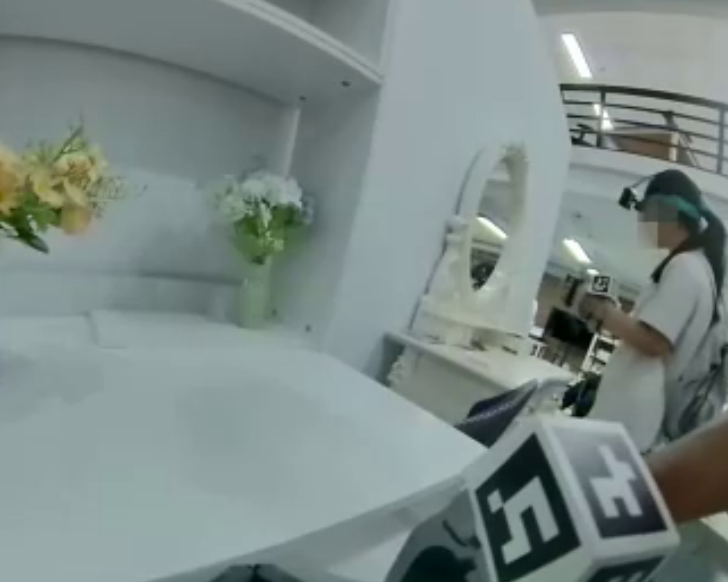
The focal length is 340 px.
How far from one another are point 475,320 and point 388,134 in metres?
0.75

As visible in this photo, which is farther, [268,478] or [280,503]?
[268,478]

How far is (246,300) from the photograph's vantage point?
640mm

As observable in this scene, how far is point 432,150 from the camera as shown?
1.17m

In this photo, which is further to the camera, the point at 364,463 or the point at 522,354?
the point at 522,354

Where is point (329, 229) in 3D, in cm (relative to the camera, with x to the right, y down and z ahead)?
(-6.3, -12.0, 68.9)

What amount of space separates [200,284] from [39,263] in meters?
0.33

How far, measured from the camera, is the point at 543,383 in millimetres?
1183

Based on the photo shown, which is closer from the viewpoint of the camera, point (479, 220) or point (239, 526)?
point (239, 526)

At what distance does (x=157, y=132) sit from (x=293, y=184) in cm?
29.5

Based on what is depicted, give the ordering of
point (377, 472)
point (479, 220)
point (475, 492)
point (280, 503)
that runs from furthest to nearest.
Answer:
point (479, 220), point (377, 472), point (280, 503), point (475, 492)

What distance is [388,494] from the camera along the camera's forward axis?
0.26m

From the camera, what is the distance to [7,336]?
1.068 ft

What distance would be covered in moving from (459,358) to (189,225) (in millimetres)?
841

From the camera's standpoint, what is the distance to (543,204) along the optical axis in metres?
1.96

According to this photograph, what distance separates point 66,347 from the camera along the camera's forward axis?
0.35 m

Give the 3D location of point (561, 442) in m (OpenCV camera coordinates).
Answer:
(0.087, 0.058, 0.136)

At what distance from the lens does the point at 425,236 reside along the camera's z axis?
1.25 meters

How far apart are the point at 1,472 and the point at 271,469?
0.21m

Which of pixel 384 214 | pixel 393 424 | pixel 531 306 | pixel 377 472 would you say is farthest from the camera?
pixel 531 306

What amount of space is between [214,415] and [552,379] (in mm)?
1357

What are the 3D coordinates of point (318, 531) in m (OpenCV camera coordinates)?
(-0.021, 0.158, 0.192)

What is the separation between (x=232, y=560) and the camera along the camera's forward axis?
0.14 metres
